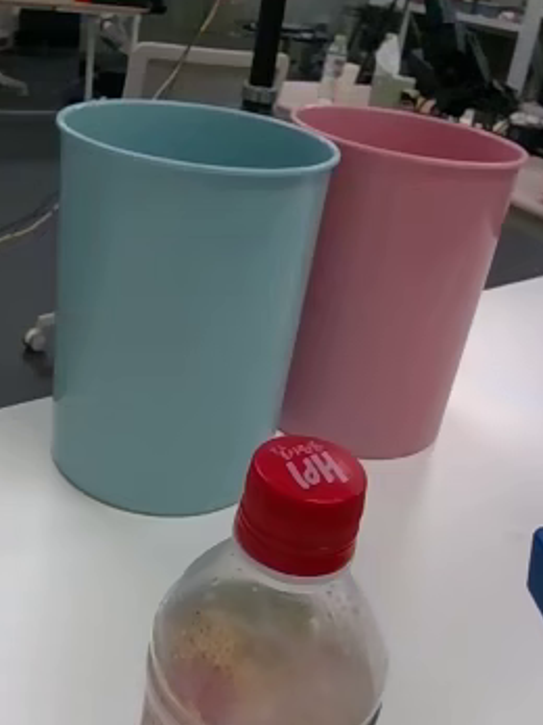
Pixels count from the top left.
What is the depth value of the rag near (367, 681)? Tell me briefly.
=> This photo doesn't show any rag.
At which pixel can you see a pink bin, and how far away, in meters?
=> (397, 272), 0.533 m
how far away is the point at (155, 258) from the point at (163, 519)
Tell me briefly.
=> Around 0.173 m, point to point.
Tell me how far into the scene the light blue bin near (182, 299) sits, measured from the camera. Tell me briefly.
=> Approximately 0.438 m.
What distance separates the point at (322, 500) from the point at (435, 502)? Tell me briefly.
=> The distance is about 0.390 m.
